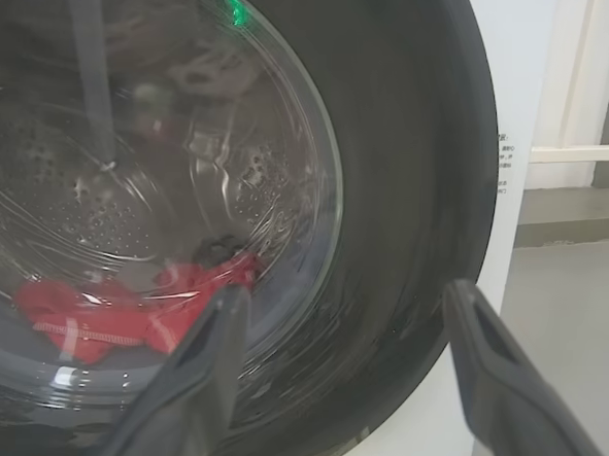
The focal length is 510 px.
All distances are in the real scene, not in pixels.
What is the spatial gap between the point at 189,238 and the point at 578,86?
1.37 m

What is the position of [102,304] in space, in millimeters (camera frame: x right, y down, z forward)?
(-166, 64, 425)

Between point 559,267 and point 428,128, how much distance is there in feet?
3.79

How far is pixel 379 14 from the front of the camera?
271mm

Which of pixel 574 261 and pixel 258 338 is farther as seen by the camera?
pixel 574 261

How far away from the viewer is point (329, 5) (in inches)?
10.75

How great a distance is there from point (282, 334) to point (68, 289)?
184 mm

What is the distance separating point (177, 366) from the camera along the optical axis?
0.276 feet

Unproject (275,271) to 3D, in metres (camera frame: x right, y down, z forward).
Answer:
(-0.022, 0.037, 0.412)

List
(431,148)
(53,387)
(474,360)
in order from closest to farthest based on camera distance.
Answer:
(474,360) → (431,148) → (53,387)

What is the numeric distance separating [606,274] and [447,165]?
117.1cm

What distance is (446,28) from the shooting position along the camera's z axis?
26.9 centimetres

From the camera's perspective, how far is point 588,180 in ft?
5.51

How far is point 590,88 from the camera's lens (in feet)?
4.78

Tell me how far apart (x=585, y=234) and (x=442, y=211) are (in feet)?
4.35

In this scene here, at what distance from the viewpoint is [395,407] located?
0.37m

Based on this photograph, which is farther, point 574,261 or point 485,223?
point 574,261

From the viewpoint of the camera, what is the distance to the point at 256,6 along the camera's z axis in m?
0.29

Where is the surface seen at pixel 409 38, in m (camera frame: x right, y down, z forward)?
(0.058, -0.103, 0.275)

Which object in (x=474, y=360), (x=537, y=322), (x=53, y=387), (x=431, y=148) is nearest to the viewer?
(x=474, y=360)

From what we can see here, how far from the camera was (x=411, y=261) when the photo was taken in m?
0.33

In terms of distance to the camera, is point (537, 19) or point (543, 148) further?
point (543, 148)

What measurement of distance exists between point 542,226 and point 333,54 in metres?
1.29
